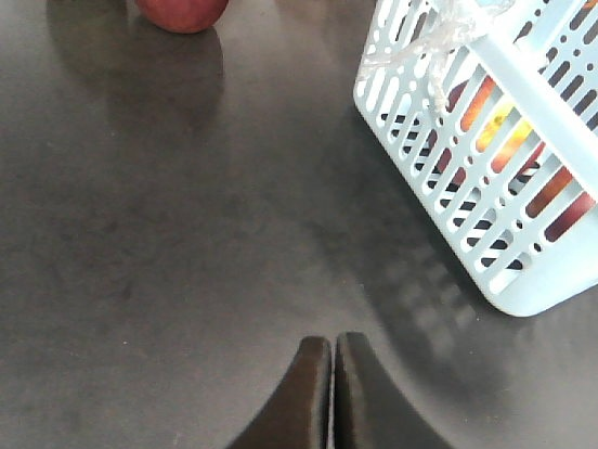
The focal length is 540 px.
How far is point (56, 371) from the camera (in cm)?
26.9
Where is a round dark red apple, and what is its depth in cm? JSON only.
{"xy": [189, 18], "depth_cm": 40.0}
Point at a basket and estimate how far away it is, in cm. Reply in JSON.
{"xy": [549, 172], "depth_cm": 25.3}
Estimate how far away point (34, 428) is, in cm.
25.3
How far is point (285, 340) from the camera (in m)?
0.311
